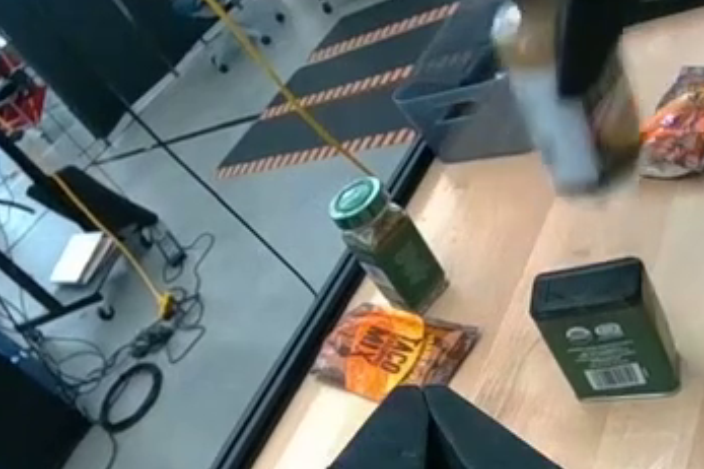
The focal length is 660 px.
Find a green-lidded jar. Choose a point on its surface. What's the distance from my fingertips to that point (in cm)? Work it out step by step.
Where the fingertips would meet: pixel (413, 423), depth ≈ 11.0 cm
Green-lidded jar: pixel (380, 232), depth ≈ 48.2 cm
Forward = object depth - fingertip depth = 48.2 - 11.0 = 37.2 cm
Right of the fingertips ≈ 1.0 cm
Down from the fingertips ≈ -7.5 cm
Distance = sqrt(forward^2 + right^2 + down^2) = sqrt(37.2^2 + 1.0^2 + (-7.5)^2) = 38.0 cm
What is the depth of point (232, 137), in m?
3.921
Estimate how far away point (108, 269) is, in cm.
329.5
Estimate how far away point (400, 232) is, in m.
0.491
